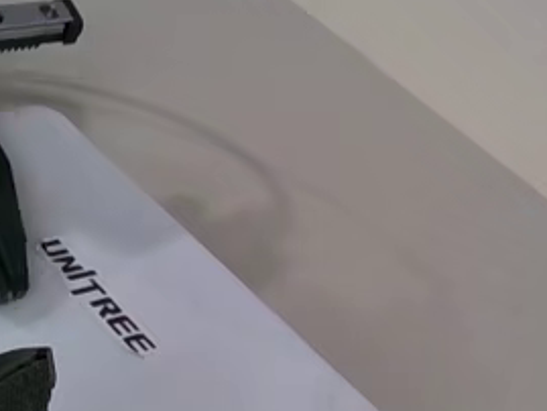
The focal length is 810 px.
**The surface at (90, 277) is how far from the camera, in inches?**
10.0 in.

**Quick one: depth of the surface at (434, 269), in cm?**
Somewhere near 31.8 cm.

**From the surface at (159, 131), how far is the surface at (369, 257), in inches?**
That's roughly 4.3 in.

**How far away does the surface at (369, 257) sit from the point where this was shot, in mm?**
Roughly 315 mm from the viewpoint.

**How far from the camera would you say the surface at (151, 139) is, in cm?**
The surface at (151, 139) sits about 34.9 cm away.

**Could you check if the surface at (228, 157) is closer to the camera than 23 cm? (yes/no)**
no

